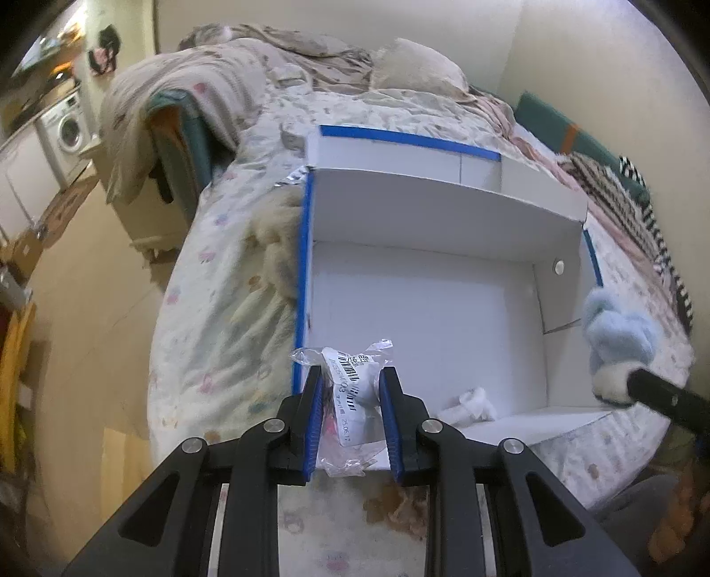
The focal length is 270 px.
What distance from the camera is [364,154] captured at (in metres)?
0.401

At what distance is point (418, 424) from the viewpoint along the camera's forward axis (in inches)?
3.17

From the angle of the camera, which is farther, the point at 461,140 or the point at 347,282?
the point at 461,140

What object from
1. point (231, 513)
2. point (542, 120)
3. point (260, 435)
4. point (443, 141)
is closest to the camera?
point (231, 513)

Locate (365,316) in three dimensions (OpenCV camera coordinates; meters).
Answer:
(0.015, 0.016, 0.304)

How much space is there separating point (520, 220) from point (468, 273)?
102 mm

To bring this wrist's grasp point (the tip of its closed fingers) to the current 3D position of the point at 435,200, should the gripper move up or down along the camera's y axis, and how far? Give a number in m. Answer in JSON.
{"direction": "up", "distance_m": 0.134}

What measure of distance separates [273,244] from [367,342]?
0.508ft

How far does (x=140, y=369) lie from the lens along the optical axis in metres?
0.699

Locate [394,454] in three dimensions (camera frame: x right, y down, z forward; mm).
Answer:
(13, 47, 75)

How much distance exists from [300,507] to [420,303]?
0.261 m

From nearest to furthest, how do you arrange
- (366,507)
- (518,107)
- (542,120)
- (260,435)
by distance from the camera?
(260,435) < (366,507) < (542,120) < (518,107)

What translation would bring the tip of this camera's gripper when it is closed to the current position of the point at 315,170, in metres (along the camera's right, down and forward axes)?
(-0.031, -0.146, 0.080)

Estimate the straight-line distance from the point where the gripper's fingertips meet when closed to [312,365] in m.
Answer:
0.020

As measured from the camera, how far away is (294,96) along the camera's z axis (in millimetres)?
723

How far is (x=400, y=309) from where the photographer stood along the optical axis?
12.22 inches

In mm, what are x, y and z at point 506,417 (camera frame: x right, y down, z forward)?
(191, 143, 279)

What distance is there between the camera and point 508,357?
0.306 metres

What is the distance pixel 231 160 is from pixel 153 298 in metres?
0.669

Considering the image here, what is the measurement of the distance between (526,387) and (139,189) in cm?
82.0

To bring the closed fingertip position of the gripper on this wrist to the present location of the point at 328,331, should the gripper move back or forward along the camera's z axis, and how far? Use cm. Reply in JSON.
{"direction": "forward", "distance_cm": 16.4}

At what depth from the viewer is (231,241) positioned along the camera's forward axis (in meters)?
0.350

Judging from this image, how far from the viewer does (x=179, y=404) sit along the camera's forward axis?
9.61 inches

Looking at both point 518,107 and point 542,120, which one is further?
point 518,107

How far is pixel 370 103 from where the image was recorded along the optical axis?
2.514 feet

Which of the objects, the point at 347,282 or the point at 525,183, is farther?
the point at 525,183

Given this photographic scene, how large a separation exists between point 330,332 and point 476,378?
7.14 inches
